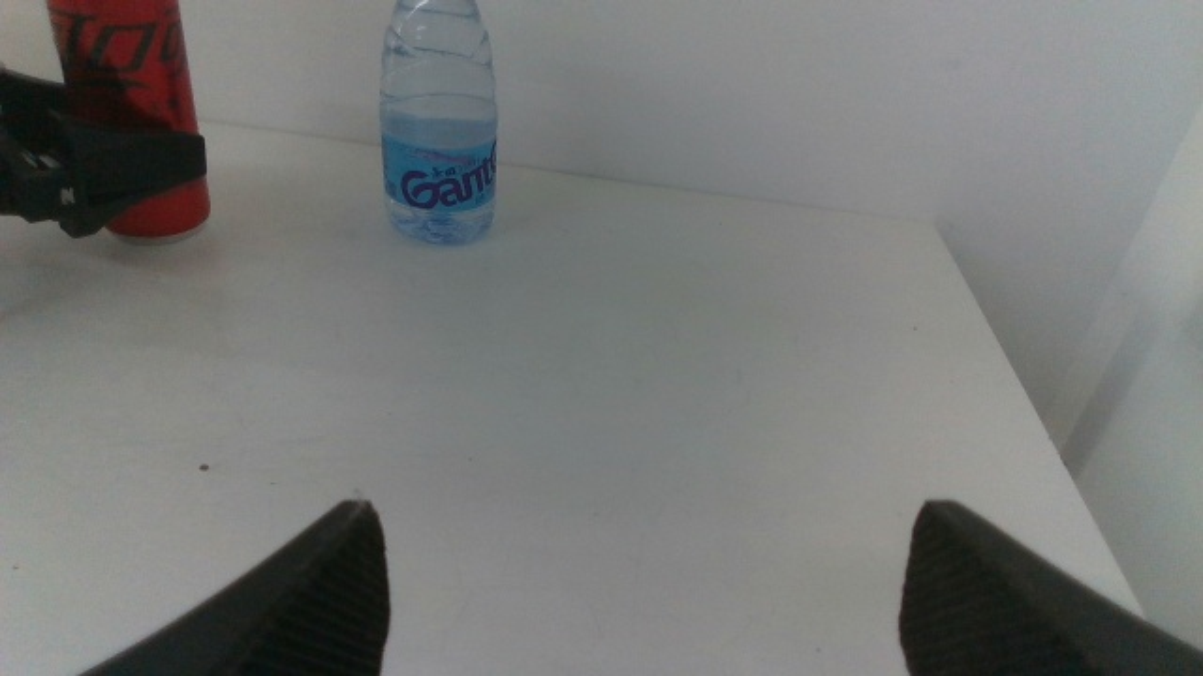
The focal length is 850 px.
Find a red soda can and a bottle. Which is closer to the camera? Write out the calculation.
Red soda can: at (119, 36), depth ≈ 40.4 cm
Bottle: at (437, 62), depth ≈ 45.9 cm
Compare the depths: 40.4 < 45.9
Closer to the camera: red soda can
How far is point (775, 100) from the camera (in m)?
0.602
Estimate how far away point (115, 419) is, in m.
0.356
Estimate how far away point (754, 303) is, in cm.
50.7
